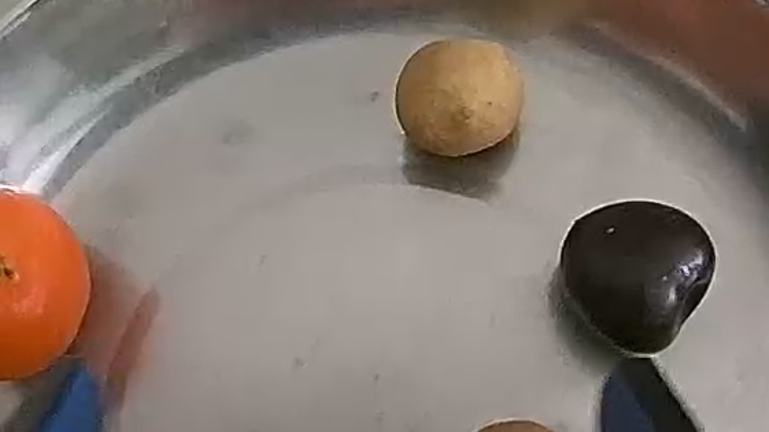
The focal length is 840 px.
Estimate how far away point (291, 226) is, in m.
0.176
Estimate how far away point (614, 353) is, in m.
0.156
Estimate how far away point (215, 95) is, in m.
0.189
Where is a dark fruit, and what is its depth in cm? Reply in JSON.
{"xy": [633, 258], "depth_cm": 14.2}
